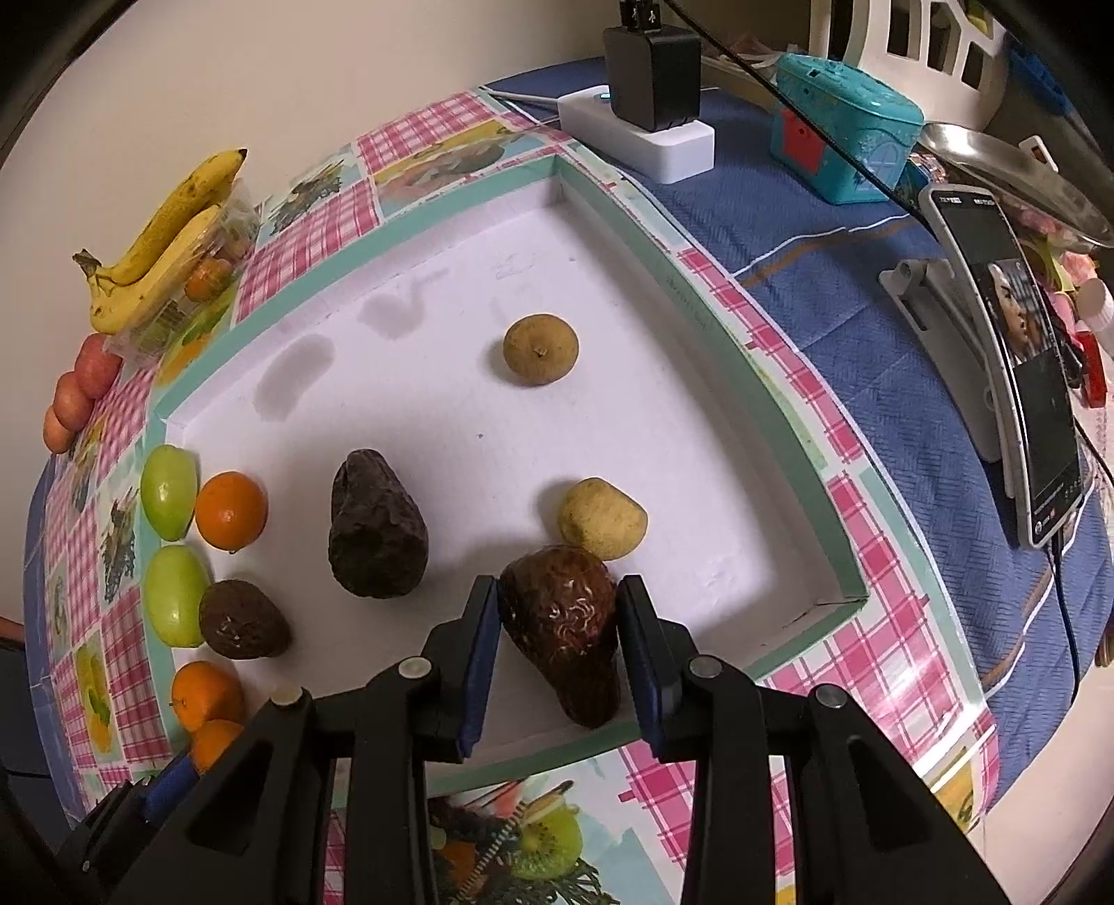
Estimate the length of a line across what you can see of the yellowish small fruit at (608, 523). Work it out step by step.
Real size ≈ 2.6 cm
Opposite edges: (561, 500), (642, 540)
Size in the image = √((642 - 561)² + (540 - 500)²) = 90 px
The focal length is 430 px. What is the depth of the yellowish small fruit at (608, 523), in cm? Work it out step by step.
Distance = focal length · real size / size in the image = 430 · 2.6 / 90 = 12.4 cm
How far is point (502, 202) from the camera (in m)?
0.18
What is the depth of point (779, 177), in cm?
18.4
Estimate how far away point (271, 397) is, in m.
0.19
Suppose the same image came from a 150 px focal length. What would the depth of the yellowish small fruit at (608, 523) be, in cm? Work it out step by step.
Distance = focal length · real size / size in the image = 150 · 2.6 / 90 = 4.3 cm
